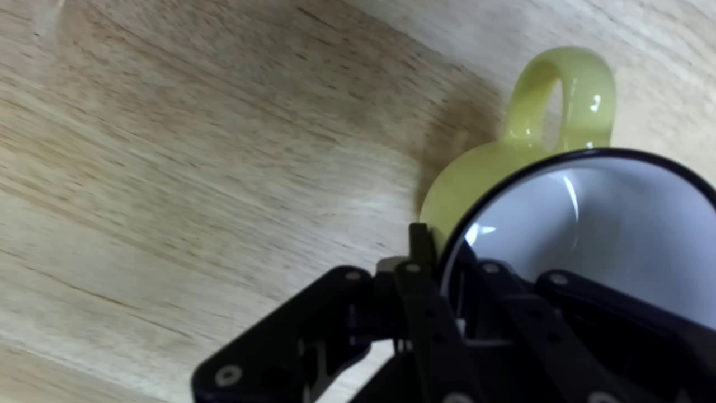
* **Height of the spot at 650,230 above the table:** 0.063 meters.
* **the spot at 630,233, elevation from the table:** 0.055 meters.
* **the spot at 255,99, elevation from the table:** 0.000 meters.
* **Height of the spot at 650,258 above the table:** 0.065 meters.
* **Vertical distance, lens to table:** 0.210 meters.
